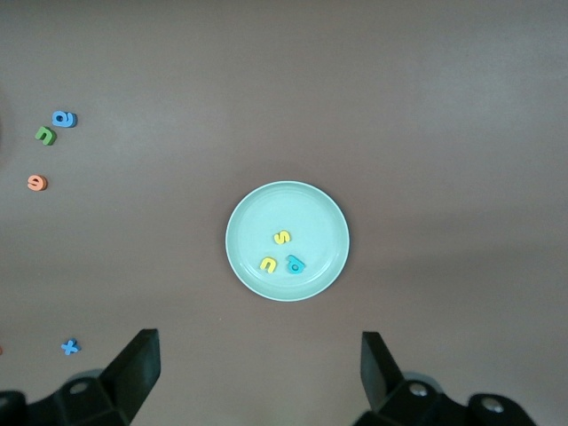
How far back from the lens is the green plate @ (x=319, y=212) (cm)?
The range from the camera to the green plate @ (x=319, y=212) is 55.9 cm.

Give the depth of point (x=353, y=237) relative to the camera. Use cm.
From where the picture was taken, point (x=353, y=237) is about 57.0 cm away.

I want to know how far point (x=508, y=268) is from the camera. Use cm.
Point (x=508, y=268) appears at a camera distance of 57.0 cm.

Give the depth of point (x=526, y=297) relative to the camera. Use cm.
The distance between the lens and point (x=526, y=297) is 57.6 cm.

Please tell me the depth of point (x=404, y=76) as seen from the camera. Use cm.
From where the picture was taken, point (x=404, y=76) is about 52.9 cm away.

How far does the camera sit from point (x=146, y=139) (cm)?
The depth of point (x=146, y=139) is 55.7 cm.

